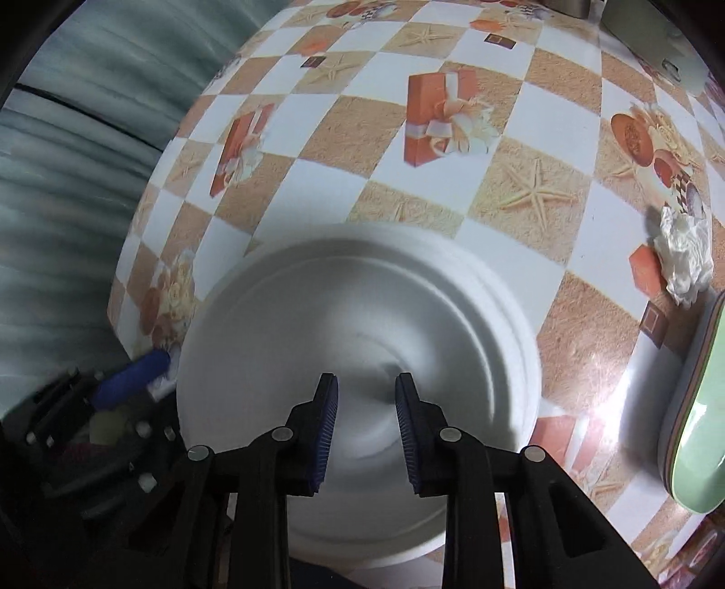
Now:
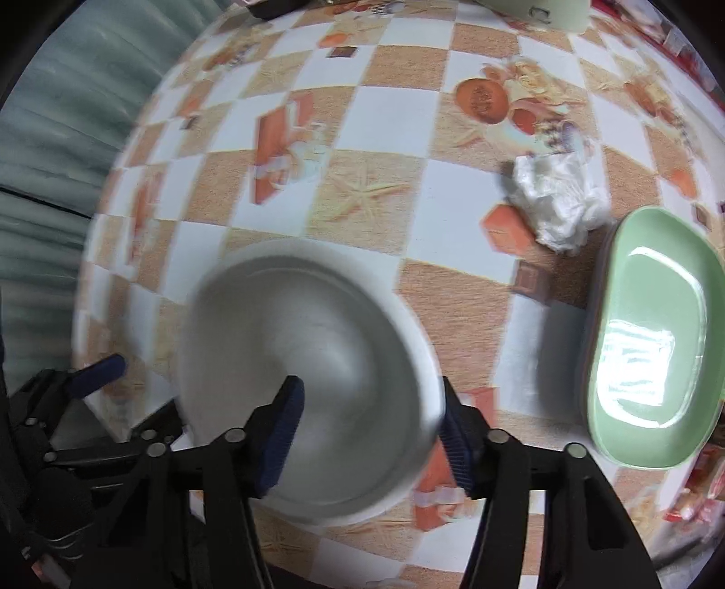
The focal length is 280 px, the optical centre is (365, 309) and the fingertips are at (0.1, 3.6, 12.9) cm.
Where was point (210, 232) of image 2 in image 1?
[341, 179]
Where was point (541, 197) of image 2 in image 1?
[678, 251]
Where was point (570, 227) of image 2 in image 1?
[689, 284]
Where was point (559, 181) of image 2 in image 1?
[690, 241]
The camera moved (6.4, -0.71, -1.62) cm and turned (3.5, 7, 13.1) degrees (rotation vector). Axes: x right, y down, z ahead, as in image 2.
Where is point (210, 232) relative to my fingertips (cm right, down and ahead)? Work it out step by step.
In image 1: (341, 179)
Lens distortion: too large to triangulate
Depth: about 18.2 cm
Right of the camera: about -11.6 cm
Down from the camera: about -5.8 cm
Offset = (right, down, depth) - fingertips = (-11.6, -5.8, 18.2) - (0.1, 3.6, 12.9) = (-11.7, -9.4, 5.3) cm
Between the fingers? no
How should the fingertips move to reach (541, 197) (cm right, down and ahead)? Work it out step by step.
In image 1: (678, 251)
Lens distortion: too large to triangulate
Depth: about 11.8 cm
Right of the camera: about 9.3 cm
Down from the camera: about -6.0 cm
Offset = (right, down, depth) - fingertips = (9.3, -6.0, 11.8) - (0.1, 3.6, 12.9) = (9.2, -9.6, -1.1) cm
Between the fingers? no
